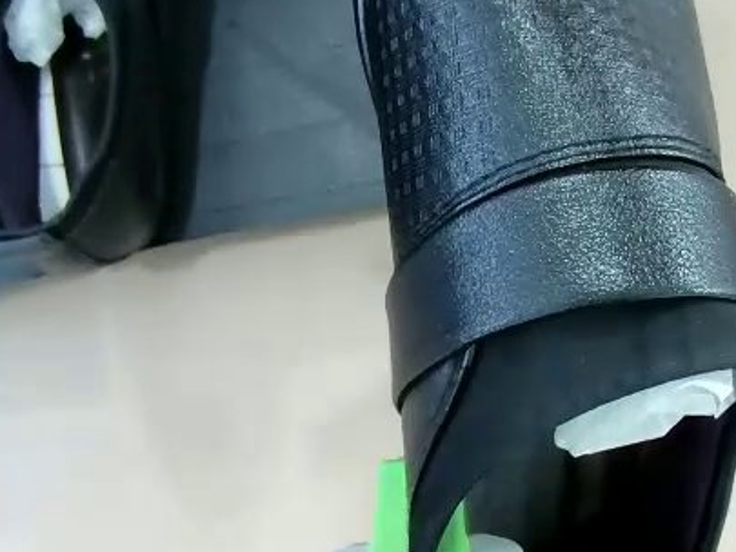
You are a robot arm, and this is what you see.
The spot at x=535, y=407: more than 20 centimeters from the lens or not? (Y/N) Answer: N
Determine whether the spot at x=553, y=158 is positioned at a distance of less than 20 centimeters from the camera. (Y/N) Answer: Y
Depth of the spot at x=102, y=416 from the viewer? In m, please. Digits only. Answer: 0.361
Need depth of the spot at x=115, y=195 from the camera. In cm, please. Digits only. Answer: 22.8
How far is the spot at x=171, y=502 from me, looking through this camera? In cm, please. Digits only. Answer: 35.2
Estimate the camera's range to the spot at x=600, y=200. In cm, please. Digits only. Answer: 9.6
